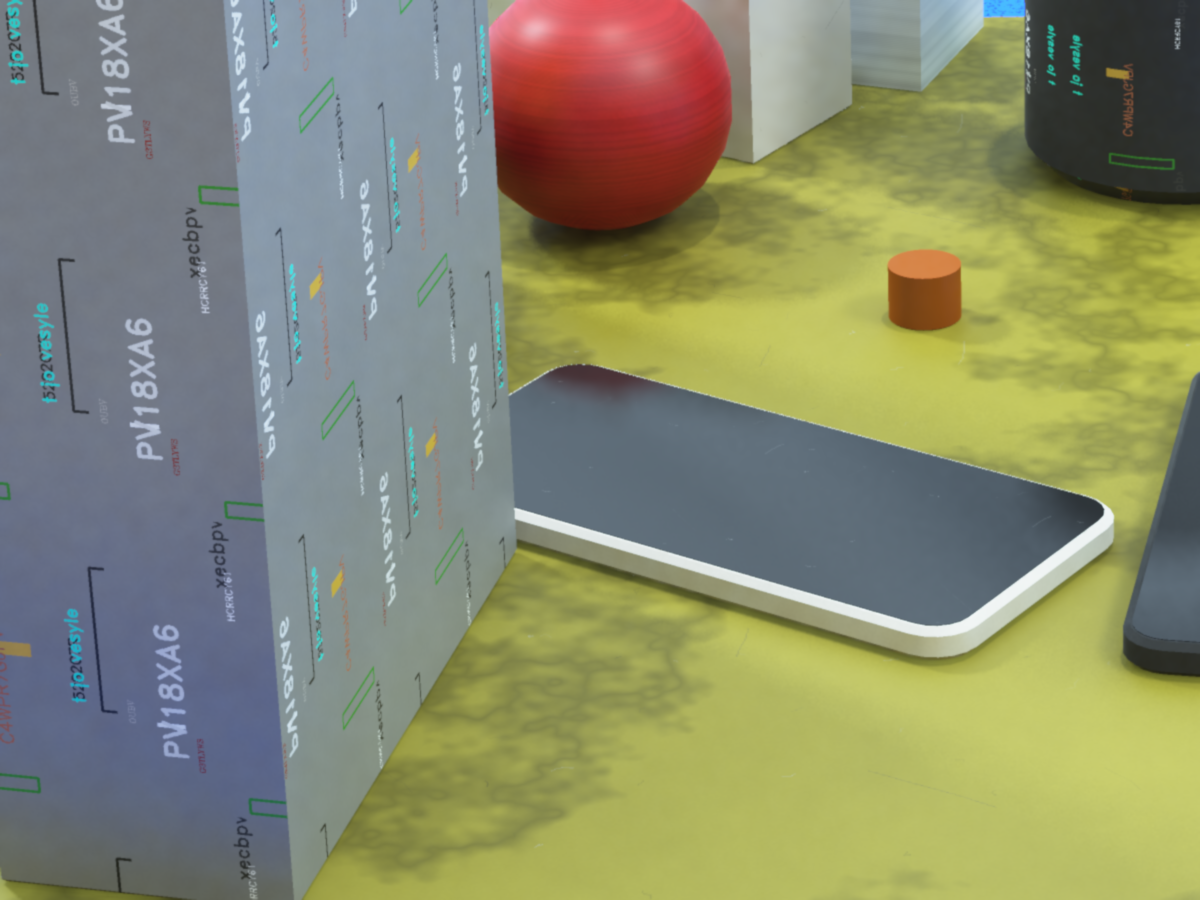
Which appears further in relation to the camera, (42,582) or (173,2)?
(42,582)

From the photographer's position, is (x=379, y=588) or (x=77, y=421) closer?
(x=77, y=421)

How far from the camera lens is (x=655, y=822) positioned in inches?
39.24

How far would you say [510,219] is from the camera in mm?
1285

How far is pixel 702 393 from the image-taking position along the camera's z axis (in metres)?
1.163

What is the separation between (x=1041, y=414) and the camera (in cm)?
116.4

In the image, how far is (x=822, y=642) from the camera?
106.4 centimetres

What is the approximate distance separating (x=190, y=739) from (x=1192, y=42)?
405mm

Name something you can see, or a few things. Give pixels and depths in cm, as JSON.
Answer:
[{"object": "cap", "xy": [924, 290], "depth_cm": 120.5}]

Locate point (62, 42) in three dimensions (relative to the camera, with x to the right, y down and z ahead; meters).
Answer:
(-0.099, -0.075, 0.899)

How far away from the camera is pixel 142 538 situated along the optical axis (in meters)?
0.941

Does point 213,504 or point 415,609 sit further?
point 415,609

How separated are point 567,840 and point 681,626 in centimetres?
9.5

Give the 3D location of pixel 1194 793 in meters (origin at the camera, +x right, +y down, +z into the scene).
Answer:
(0.122, 0.070, 0.998)

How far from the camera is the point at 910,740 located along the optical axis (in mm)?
1023

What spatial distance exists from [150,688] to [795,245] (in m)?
0.350

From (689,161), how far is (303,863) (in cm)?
33.0

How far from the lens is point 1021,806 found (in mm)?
997
